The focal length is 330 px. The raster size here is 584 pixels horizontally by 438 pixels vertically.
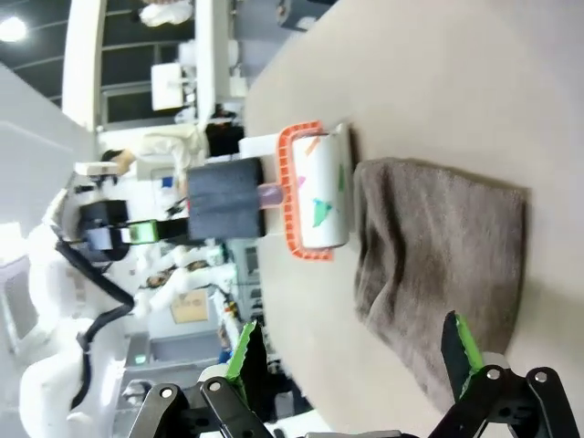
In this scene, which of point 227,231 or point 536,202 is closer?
point 536,202

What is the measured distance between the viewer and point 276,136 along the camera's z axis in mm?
325

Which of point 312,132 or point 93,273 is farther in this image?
point 93,273

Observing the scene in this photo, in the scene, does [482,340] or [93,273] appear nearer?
[482,340]

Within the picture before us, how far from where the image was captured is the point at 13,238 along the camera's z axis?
2186 mm

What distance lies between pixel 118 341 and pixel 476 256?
19.402ft

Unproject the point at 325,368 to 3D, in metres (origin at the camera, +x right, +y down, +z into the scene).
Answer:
(0.055, 0.203, 0.454)

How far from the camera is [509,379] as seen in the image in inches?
3.05

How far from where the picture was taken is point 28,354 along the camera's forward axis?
6.792 ft

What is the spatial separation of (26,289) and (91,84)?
12.798 feet

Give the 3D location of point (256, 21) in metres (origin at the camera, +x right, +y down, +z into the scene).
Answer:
(-0.321, -2.182, 3.032)

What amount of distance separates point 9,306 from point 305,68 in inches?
112.13

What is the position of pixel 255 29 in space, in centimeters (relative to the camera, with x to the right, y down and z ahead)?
(-33.6, -213.1, 312.1)

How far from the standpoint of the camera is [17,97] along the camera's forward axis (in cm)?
227.2

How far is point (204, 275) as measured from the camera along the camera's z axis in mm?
2043

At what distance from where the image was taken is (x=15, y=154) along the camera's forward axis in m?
2.31

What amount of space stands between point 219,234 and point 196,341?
562.0 cm

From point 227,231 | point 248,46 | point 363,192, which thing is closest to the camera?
point 363,192

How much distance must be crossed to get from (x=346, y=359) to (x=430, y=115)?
298 millimetres

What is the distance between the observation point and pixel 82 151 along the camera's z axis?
4.48m

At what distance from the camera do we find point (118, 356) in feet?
15.41

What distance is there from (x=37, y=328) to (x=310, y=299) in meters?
3.12

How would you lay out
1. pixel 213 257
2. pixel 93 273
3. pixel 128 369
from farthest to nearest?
pixel 128 369, pixel 213 257, pixel 93 273
